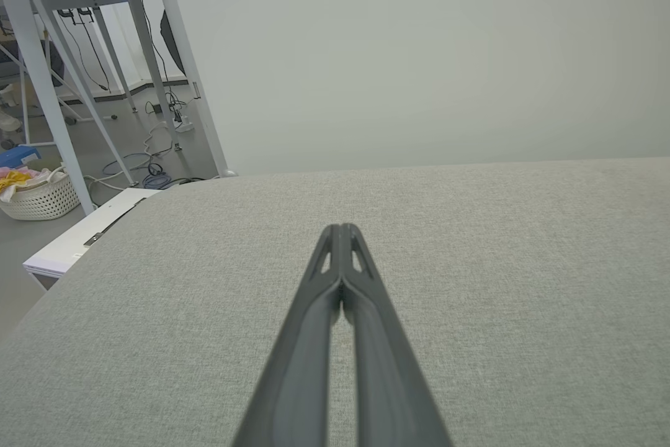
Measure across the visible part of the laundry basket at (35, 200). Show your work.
Physical size ≈ 12.3 cm
Endpoints: (32, 188), (42, 220)
Size in the image = sqrt((42 - 32)^2 + (220 - 188)^2) = 34 px
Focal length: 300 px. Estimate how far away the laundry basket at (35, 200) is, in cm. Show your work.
Depth = focal length * physical size / size in the image = 300 * 12.3 / 34 = 108.5 cm
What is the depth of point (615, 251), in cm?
27.1
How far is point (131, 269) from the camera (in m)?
0.327
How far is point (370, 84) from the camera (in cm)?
61.2
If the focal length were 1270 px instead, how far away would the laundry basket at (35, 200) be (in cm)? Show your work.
Depth = focal length * physical size / size in the image = 1270 * 12.3 / 34 = 459.4 cm
